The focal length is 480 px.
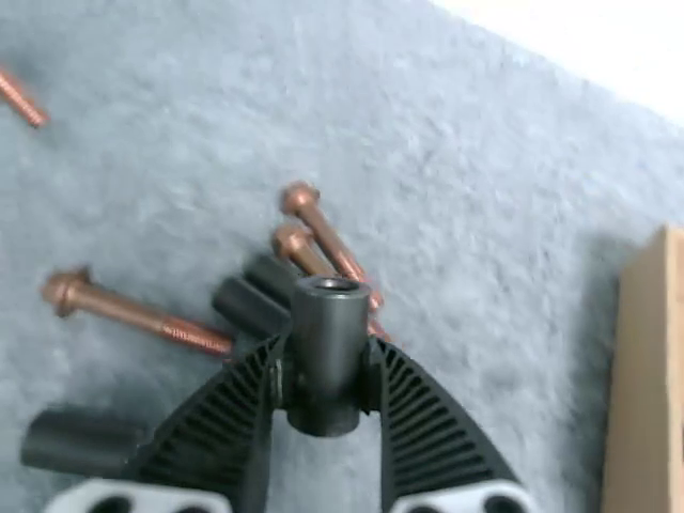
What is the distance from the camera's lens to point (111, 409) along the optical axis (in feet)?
0.552

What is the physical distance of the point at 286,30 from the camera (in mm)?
336

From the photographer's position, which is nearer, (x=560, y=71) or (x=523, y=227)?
(x=523, y=227)

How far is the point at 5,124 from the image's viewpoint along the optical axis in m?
0.232

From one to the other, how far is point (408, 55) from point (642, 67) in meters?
0.182

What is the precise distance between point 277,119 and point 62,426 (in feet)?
0.622

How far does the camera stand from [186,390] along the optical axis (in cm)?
17.8

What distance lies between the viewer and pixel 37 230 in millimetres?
203

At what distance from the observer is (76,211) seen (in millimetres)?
212

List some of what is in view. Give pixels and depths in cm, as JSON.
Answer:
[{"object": "black sleeve", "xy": [326, 314], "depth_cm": 11.5}]

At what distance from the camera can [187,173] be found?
239 millimetres

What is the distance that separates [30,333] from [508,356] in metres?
0.192

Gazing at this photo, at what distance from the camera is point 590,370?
22.2 cm

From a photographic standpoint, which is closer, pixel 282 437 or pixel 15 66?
pixel 282 437

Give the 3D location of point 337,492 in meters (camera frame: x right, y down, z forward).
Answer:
(-0.006, 0.082, 0.168)

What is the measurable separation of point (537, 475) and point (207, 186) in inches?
7.56

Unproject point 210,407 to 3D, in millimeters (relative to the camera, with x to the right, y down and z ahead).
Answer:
(-28, 30, 95)

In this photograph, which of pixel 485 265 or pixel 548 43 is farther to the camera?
pixel 548 43
